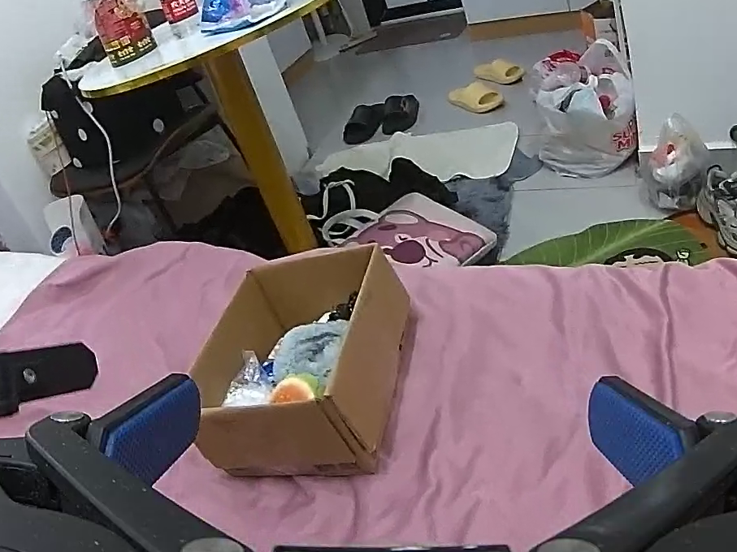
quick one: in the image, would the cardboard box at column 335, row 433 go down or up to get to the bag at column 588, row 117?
up

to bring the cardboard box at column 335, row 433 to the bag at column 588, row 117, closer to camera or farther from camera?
farther

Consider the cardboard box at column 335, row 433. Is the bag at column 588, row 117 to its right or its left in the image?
right

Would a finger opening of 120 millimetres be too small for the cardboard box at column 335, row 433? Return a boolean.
true

